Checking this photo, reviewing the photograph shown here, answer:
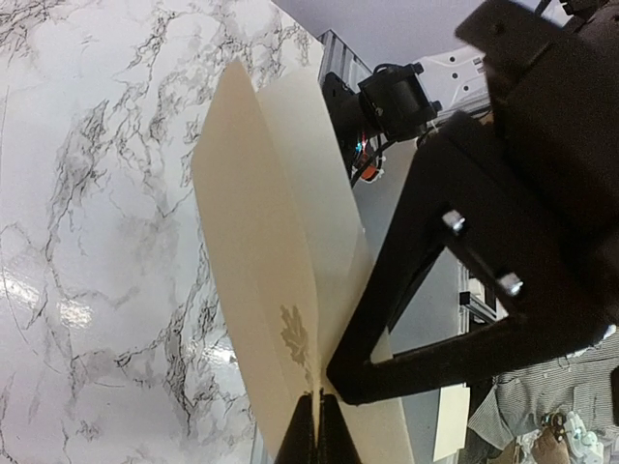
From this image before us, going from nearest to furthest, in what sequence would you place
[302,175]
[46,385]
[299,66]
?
[302,175] → [46,385] → [299,66]

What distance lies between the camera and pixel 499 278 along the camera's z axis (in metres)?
0.07

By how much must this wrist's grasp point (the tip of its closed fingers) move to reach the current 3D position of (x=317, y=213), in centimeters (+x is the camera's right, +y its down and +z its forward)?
(0.0, -6.1, 0.6)

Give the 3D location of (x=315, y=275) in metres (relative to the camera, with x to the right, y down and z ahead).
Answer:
(0.000, 0.011, 0.095)

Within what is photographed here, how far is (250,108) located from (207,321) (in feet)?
0.63

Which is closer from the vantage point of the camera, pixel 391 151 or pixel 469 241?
pixel 469 241

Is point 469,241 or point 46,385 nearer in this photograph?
point 469,241

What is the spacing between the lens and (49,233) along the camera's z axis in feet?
0.57

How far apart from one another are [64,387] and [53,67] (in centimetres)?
24.2

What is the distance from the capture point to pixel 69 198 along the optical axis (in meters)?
0.19

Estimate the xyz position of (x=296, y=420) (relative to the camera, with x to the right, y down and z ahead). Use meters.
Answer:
(-0.005, 0.047, 0.076)

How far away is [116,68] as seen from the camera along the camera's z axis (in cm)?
22.1

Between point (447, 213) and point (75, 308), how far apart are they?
0.23 meters

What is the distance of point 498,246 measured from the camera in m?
0.07

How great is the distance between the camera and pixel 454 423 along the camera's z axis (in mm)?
555

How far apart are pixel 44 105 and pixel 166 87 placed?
4.49 inches

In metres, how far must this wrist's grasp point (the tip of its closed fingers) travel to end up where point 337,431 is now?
0.02

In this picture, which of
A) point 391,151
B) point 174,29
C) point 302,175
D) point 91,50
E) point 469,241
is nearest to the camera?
point 469,241

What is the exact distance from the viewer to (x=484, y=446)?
78.3cm

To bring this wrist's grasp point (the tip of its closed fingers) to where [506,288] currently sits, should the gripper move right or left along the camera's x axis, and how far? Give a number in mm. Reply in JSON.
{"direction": "right", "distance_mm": 43}

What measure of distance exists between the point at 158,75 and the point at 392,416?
1.020ft

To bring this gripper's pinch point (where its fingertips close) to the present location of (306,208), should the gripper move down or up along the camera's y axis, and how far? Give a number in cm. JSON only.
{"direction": "up", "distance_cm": 6.2}

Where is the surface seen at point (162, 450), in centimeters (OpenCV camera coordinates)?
(-11.8, 16.3, 19.6)

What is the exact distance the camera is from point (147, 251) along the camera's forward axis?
226 mm

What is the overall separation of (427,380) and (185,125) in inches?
10.91

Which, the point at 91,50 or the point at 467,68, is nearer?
the point at 91,50

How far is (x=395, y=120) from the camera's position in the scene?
33.7cm
